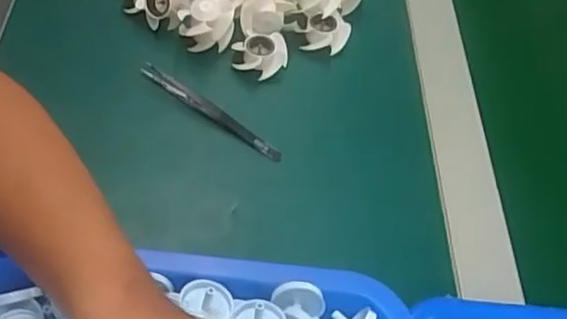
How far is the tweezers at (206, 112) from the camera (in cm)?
47.0
